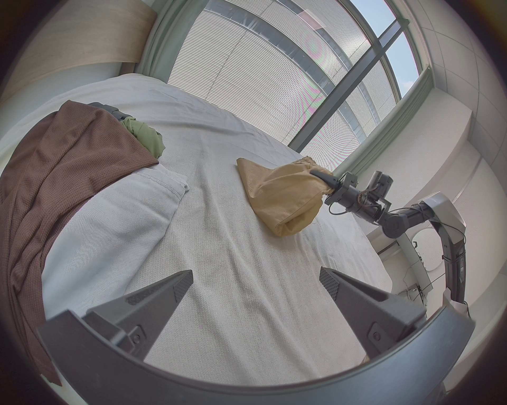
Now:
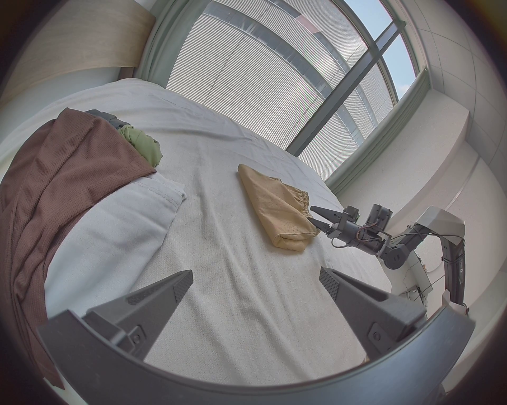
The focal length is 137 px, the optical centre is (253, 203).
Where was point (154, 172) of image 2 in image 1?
[157, 163]
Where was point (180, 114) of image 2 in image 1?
[182, 108]
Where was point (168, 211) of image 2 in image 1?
[170, 202]
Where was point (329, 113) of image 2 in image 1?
[331, 110]
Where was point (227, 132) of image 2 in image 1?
[229, 127]
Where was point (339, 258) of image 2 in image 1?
[341, 254]
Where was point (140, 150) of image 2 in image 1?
[142, 141]
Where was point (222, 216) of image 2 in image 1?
[225, 208]
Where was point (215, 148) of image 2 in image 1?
[217, 142]
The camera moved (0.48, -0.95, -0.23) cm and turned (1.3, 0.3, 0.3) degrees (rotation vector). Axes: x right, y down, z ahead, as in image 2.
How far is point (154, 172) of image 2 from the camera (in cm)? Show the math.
Same point in image 1: (157, 163)
Lens distortion: too large to triangulate
Depth ≈ 20.3 cm
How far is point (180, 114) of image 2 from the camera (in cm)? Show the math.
Same point in image 1: (182, 108)
Lens distortion: too large to triangulate
Depth ≈ 48.1 cm
